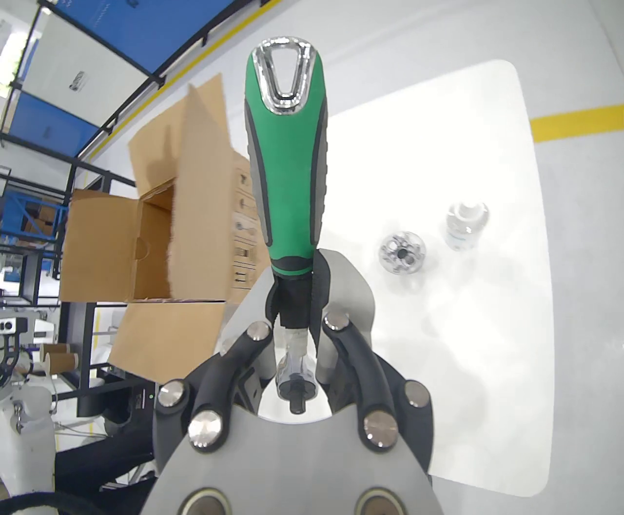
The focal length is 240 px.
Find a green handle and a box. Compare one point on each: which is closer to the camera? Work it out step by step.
Green handle: pixel (286, 126), depth ≈ 7.3 cm
Box: pixel (144, 260), depth ≈ 50.9 cm
Compare the depths: 7.3 < 50.9
Answer: green handle
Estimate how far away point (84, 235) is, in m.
0.449
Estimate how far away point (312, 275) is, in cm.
11.4
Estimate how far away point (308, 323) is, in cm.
12.6
